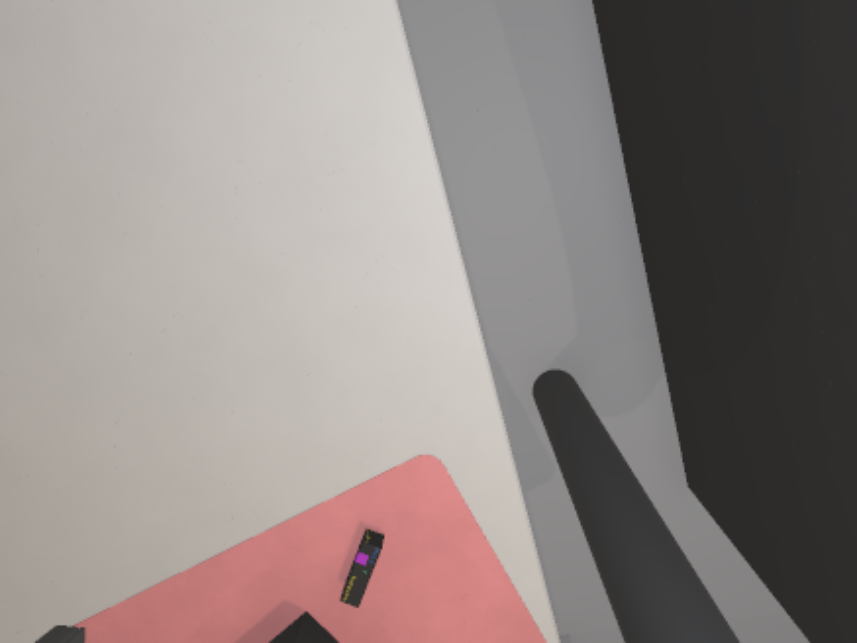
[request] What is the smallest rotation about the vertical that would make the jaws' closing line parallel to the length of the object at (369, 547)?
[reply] 73 deg
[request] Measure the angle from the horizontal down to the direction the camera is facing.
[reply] 79 deg
